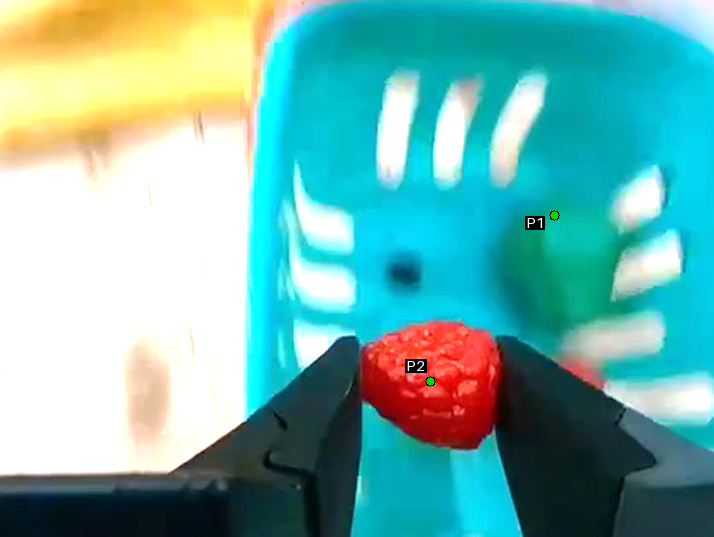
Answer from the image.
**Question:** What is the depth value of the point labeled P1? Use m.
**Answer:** 0.222 metres

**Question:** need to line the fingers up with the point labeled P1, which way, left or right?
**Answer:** Right

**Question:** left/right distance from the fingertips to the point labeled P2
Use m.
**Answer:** Left by 0.002 metres

